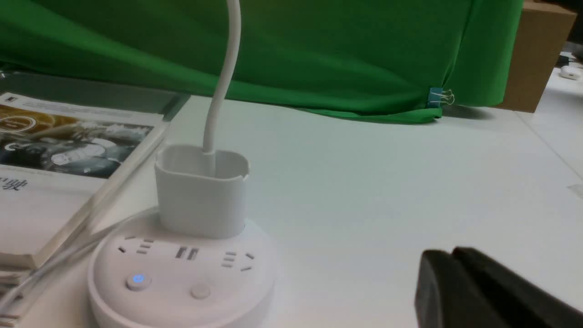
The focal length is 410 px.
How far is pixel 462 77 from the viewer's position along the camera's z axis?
1.961ft

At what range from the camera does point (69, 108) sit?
18.09 inches

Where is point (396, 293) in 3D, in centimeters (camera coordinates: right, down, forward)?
(8.3, 9.9, 32.8)

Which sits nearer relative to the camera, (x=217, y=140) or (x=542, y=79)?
(x=217, y=140)

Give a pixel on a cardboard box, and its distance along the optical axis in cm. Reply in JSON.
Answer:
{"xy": [537, 54], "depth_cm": 62.2}

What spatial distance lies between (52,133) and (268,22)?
30.7 centimetres

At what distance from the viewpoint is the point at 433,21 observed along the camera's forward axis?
0.56 m

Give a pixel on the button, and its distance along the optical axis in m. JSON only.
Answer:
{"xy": [138, 279], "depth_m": 0.272}

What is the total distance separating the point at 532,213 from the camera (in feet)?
1.45

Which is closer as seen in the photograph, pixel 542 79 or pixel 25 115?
pixel 25 115

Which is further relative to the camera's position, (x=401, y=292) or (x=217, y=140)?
(x=217, y=140)

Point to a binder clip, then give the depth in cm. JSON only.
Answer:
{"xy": [435, 97], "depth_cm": 61.2}

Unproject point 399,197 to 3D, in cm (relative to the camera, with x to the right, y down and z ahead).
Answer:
(11.7, 3.1, 44.5)

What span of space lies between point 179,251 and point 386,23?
422 millimetres

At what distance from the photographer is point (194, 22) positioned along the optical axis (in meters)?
0.57

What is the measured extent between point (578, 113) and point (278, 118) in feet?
1.69

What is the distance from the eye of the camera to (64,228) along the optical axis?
12.16 inches

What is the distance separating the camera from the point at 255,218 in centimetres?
39.3

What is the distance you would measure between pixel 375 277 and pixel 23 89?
1.716 feet

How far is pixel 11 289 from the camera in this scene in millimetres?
273
